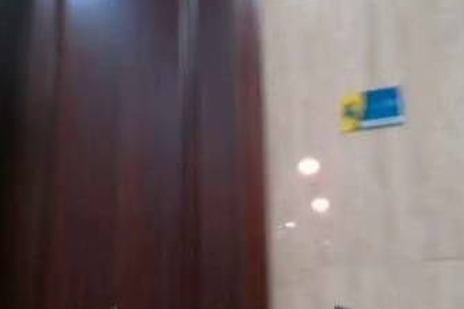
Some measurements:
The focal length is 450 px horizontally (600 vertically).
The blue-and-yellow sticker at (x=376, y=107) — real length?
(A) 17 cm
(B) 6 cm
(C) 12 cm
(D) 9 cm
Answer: (C)
